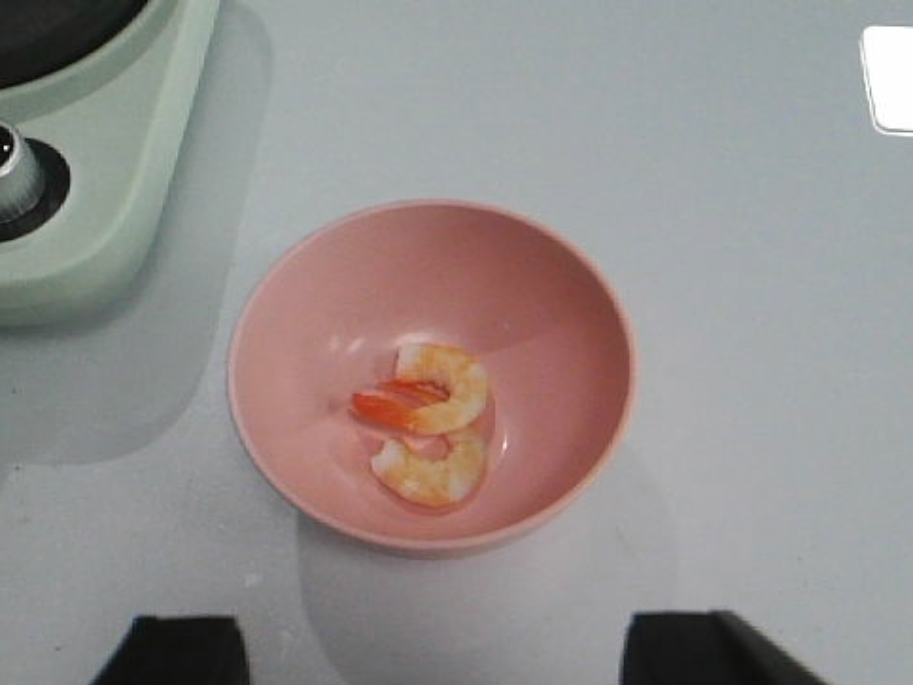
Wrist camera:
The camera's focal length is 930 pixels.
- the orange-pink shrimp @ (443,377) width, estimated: 4.2 cm
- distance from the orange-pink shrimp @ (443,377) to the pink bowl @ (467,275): 3.9 cm
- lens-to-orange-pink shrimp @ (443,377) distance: 35.3 cm
